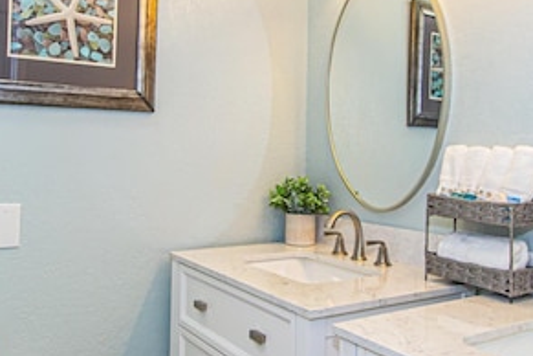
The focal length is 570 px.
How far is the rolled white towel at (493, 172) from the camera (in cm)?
147.9
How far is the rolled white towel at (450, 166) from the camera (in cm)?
158.6
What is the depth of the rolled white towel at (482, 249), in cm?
140.4
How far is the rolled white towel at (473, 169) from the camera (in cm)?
154.6
